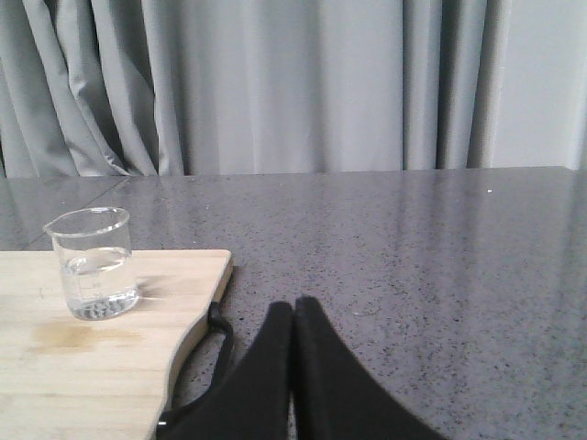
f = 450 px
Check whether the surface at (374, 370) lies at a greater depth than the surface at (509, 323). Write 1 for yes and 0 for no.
0

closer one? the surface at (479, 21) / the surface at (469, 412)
the surface at (469, 412)

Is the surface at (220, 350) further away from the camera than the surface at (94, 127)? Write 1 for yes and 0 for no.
0

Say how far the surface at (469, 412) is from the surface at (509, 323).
9.6 cm

